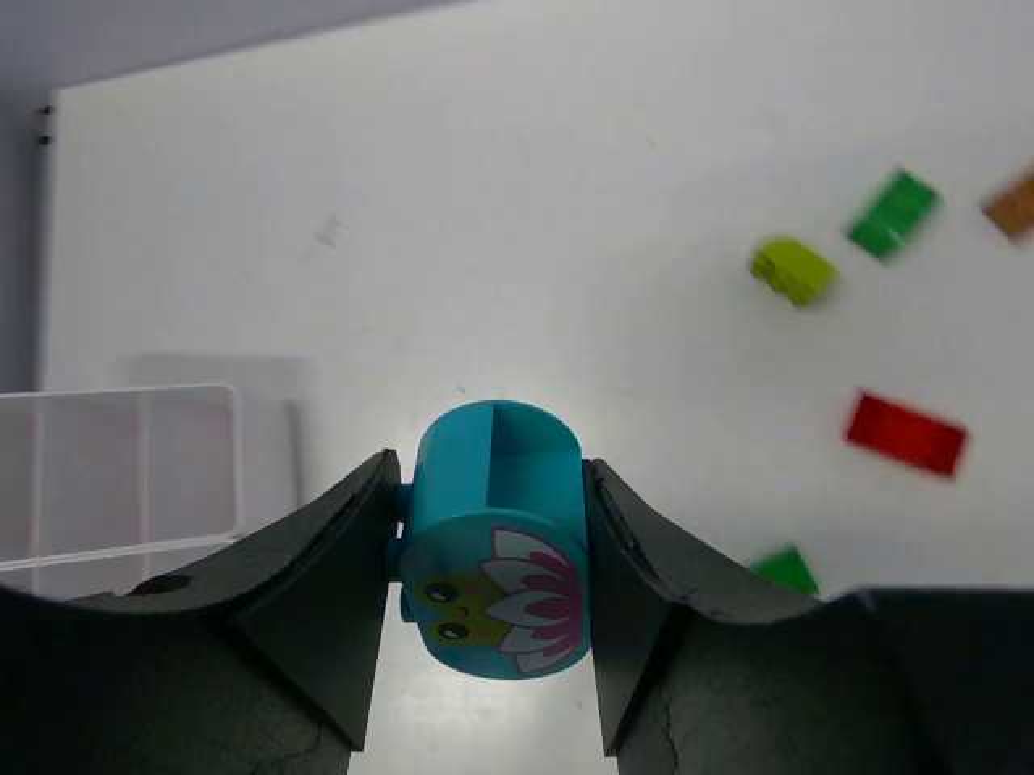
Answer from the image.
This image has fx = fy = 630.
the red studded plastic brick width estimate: 1.2 inches
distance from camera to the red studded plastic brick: 14.6 inches
